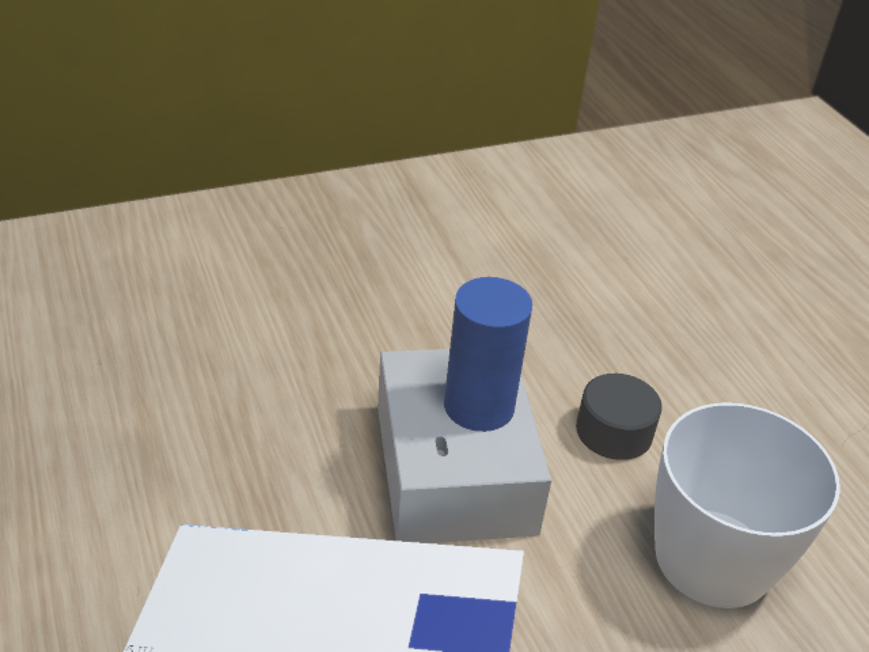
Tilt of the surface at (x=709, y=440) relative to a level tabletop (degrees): 83
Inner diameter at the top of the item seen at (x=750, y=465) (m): 0.057
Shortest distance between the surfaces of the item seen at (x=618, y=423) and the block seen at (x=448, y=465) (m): 0.027
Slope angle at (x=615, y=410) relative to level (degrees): 0
